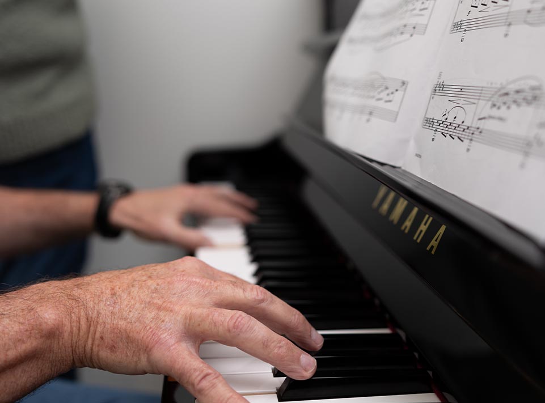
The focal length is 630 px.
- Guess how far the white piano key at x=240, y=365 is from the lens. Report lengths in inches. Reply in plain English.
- From the viewpoint of this photo, the white piano key at x=240, y=365 is 15.3 in away.
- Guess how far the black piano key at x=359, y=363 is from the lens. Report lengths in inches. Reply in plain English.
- From the viewpoint of this photo, the black piano key at x=359, y=363 is 15.3 in away.
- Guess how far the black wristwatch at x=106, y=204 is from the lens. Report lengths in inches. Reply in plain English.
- From the viewpoint of this photo, the black wristwatch at x=106, y=204 is 26.6 in away.
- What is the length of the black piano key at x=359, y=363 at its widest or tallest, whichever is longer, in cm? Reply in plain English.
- A ruler laid along the black piano key at x=359, y=363 would read about 8.8 cm.
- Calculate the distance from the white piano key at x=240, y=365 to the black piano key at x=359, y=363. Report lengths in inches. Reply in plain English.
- distance from the white piano key at x=240, y=365 to the black piano key at x=359, y=363 is roughly 2.9 in
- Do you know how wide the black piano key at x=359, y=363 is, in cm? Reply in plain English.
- In reality, the black piano key at x=359, y=363 is 1.2 cm wide.
